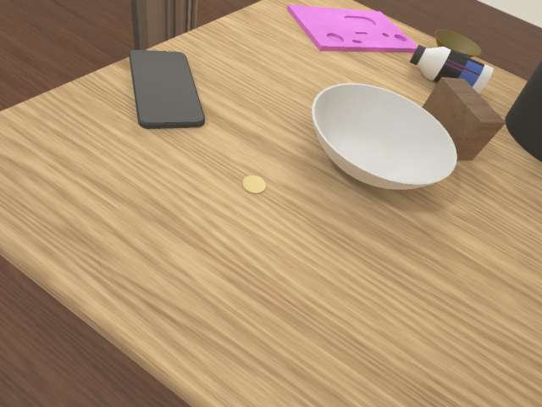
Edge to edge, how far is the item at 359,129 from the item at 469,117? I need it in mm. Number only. 36
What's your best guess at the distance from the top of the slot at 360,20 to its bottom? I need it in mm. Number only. 4
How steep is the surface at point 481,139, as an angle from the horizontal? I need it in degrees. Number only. 90
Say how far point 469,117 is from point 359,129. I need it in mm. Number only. 131
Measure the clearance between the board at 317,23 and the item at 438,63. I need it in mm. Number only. 42
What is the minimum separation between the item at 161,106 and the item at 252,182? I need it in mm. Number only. 87
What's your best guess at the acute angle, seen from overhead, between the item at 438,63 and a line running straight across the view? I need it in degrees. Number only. 26
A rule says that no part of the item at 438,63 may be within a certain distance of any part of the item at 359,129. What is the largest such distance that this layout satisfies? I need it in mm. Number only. 176
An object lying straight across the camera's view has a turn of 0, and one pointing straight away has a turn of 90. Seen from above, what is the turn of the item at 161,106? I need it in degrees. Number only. 72
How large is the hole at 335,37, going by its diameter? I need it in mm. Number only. 31
